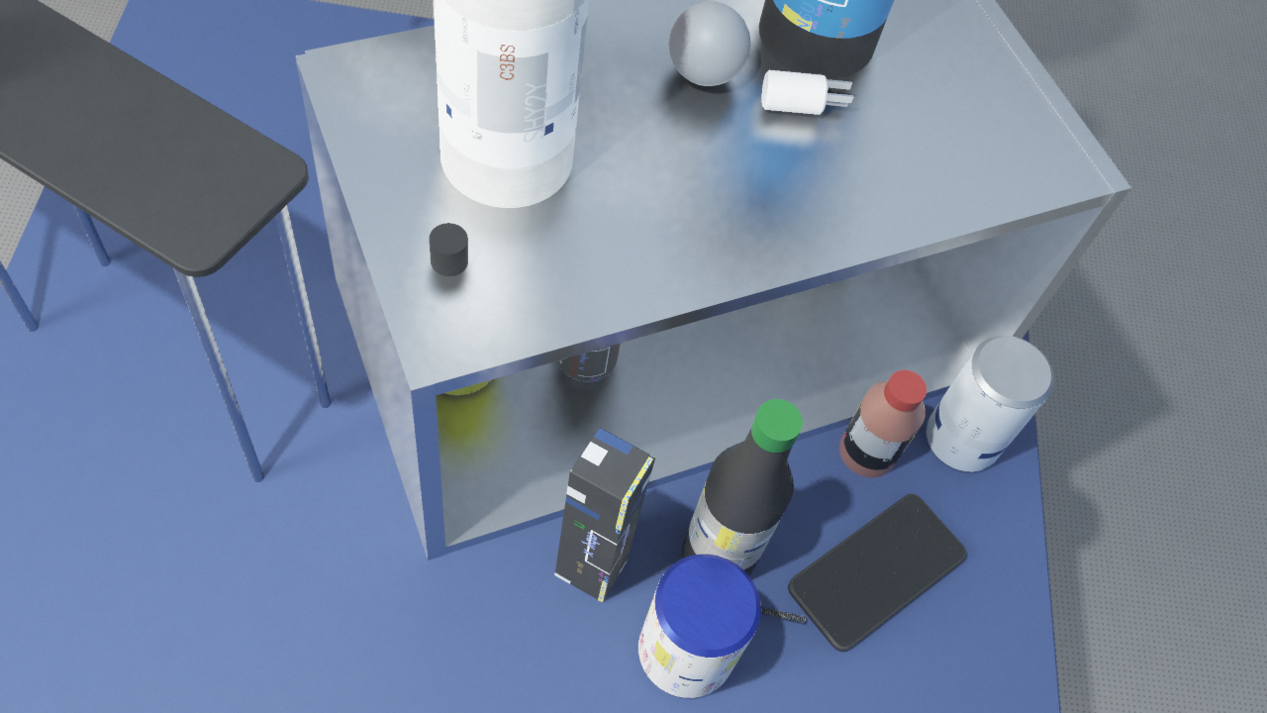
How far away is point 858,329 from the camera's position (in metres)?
1.076

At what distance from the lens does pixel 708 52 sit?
2.670 ft

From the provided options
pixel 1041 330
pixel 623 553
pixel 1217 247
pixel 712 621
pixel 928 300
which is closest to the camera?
pixel 712 621

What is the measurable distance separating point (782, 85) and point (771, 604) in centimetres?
39.9

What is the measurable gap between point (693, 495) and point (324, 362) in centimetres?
32.9

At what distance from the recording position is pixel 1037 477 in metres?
1.035

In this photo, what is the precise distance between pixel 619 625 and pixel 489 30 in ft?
1.563

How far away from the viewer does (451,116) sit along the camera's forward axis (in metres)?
0.730

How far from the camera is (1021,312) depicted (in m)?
0.989

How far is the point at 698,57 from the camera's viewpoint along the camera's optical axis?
0.817 meters

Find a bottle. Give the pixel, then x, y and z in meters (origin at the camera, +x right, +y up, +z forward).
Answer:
(884, 424), at (0.197, -0.053, 0.949)

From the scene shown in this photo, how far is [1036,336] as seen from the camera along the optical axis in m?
1.949

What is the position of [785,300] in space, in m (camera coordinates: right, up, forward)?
(0.136, 0.050, 1.084)

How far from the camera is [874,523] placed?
3.239 feet

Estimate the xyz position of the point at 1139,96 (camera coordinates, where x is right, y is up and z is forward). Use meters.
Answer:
(0.945, 0.485, 2.257)

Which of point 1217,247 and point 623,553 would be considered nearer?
point 623,553

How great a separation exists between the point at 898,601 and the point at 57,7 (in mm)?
1828

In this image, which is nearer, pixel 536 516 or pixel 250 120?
pixel 536 516
